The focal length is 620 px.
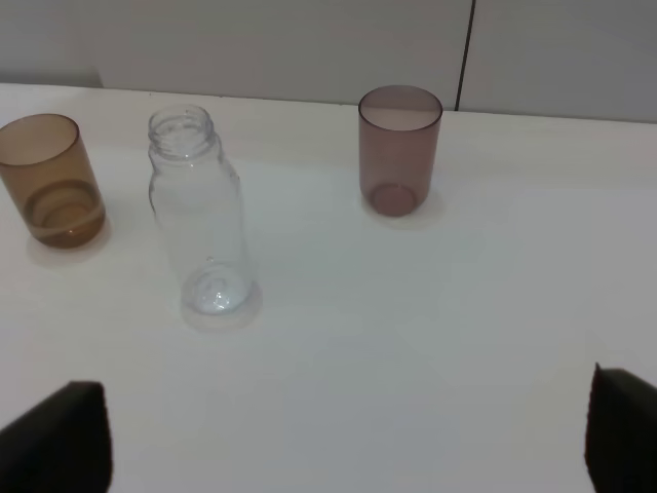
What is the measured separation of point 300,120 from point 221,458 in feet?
1.246

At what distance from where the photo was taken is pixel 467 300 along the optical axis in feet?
1.602

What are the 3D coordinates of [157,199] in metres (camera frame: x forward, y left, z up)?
(0.401, 0.111, 0.031)

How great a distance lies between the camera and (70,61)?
70.3 cm

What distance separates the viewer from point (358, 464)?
39.6 centimetres

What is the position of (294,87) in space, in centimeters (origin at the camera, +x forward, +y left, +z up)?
(69.0, 4.0, 17.6)

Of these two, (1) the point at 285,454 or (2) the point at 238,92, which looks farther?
(2) the point at 238,92

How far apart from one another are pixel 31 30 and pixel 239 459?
0.535 m

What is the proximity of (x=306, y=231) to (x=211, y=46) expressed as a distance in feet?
0.839

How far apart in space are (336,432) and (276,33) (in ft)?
1.373

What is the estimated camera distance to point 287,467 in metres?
0.395

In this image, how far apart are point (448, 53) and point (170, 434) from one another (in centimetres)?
45.0

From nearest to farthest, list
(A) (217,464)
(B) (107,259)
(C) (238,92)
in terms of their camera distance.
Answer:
(A) (217,464) → (B) (107,259) → (C) (238,92)

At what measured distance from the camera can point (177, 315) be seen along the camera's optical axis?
0.477 meters

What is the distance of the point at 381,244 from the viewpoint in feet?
1.744

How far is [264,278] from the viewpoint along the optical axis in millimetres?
505

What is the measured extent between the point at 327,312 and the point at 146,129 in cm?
30.9

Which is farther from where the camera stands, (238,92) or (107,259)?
(238,92)

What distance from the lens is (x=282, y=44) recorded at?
2.145 ft

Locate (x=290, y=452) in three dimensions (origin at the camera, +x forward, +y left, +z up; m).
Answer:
(0.402, 0.026, -0.131)

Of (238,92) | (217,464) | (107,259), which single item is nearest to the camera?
(217,464)

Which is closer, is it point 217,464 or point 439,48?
point 217,464

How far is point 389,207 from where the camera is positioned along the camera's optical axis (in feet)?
1.802
